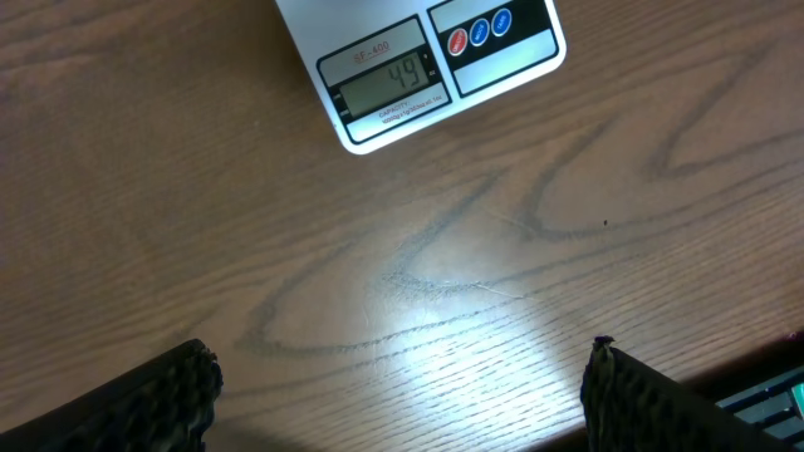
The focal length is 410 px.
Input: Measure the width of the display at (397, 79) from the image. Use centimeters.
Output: It's about 2.0 cm across.
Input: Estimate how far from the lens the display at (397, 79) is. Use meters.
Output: The depth is 0.249 m.
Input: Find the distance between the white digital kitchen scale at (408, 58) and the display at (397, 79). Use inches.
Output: ~0.6 in
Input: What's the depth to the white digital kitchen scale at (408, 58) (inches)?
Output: Approximately 9.7 in.
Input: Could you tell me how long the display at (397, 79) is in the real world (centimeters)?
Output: 5.1 cm, roughly.
